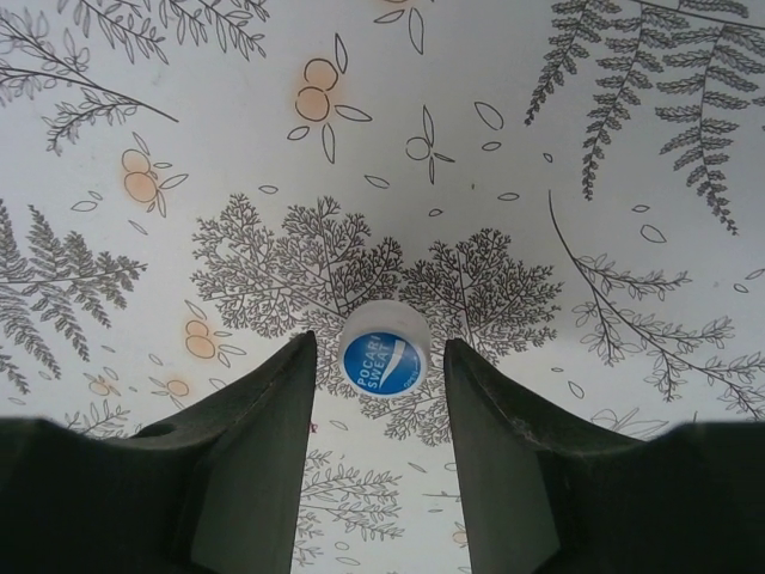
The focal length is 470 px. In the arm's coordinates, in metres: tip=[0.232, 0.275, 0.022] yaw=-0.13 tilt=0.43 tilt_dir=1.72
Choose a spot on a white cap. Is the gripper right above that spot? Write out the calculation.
White cap: at (385, 360)
Going straight down, the gripper lands at: (379, 345)
Gap right in the image ≈ 0.003 m
Gap up in the image ≈ 0.005 m, after correcting for the viewing angle (in raw pixels, the point is below the landing spot)
Image right, in the arm's axes = (cos(yaw), sin(yaw)) = (cos(-0.13), sin(-0.13)) = (0.992, -0.130)
Image up, in the arm's axes = (-sin(yaw), cos(yaw)) = (0.130, 0.992)
Move = gap right × image right + gap up × image up = 0.003 × (0.992, -0.130) + 0.005 × (0.130, 0.992) = (0.004, 0.005) m
New position = tip + move = (0.232, 0.275) + (0.004, 0.005) = (0.236, 0.280) m
Distance to move = √(0.004² + 0.005²) = 0.006 m
Lined up (within 0.02 m)? 0.006 < 0.02, so yes
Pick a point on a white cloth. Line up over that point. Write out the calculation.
White cloth: at (538, 144)
Going straight down, the gripper lands at: (379, 345)
Gap right in the image ≈ 0.042 m
Gap up in the image ≈ 0.061 m
Image right, in the arm's axes = (cos(yaw), sin(yaw)) = (cos(-0.13), sin(-0.13)) = (0.992, -0.130)
Image up, in the arm's axes = (-sin(yaw), cos(yaw)) = (0.130, 0.992)
Move = gap right × image right + gap up × image up = 0.042 × (0.992, -0.130) + 0.061 × (0.130, 0.992) = (0.050, 0.055) m
New position = tip + move = (0.232, 0.275) + (0.050, 0.055) = (0.282, 0.330) m
Distance to move = √(0.050² + 0.055²) = 0.074 m
Lined up before moving (within 0.02 m)? 0.074 ≥ 0.02, so no
